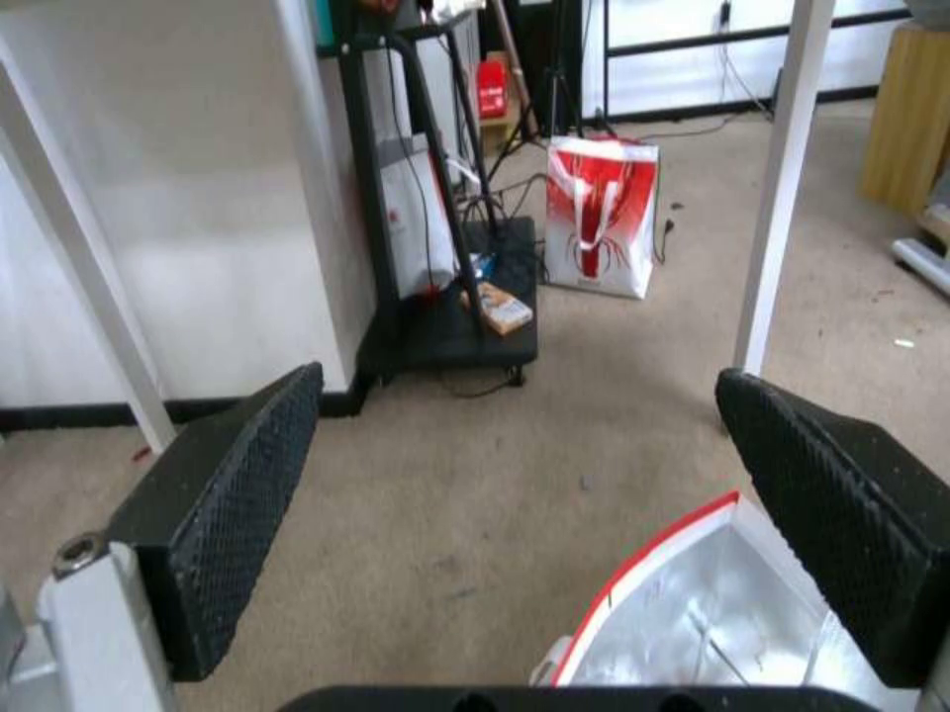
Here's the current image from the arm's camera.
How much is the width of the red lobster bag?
approximately 0.27 meters
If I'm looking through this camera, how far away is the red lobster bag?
approximately 1.20 meters
